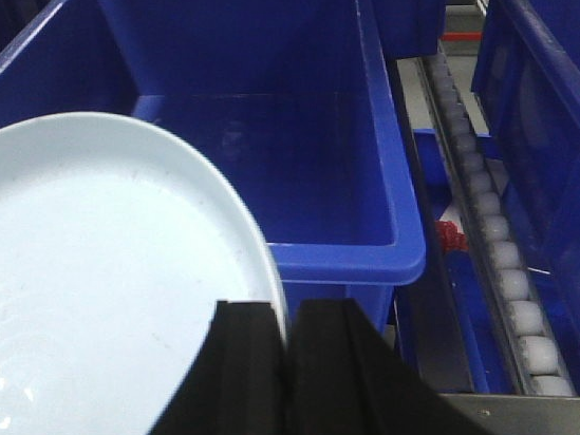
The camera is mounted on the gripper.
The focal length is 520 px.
Q1. Now find how far the roller track @ (x=494, y=233) is from the empty blue crate @ (x=263, y=171).
A. 0.264 m B. 0.532 m C. 2.157 m D. 1.071 m
A1. A

Q2. distance from the round white plate @ (x=83, y=278) to the point at (x=232, y=411)?
A. 0.099 m B. 0.054 m
A2. A

Q3. please estimate depth for the empty blue crate @ (x=263, y=171)
A. 0.580 m B. 0.383 m
A3. A

Q4. What's the range from the camera to the round white plate @ (x=83, y=278)?
A. 0.162 m B. 0.316 m
A4. A

Q5. Work out which of the roller track @ (x=494, y=233) and the point at (x=3, y=336) is closer to the camera.
A. the roller track @ (x=494, y=233) B. the point at (x=3, y=336)
A5. B

